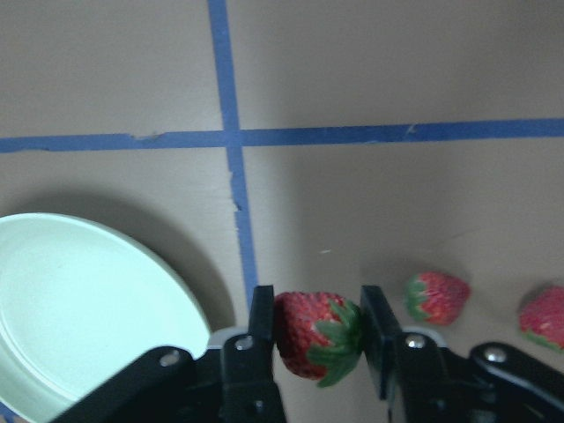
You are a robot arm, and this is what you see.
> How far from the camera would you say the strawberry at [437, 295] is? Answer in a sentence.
The estimated depth of the strawberry at [437, 295] from the camera is 0.229 m.
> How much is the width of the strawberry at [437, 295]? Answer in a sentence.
The strawberry at [437, 295] has a width of 0.033 m.
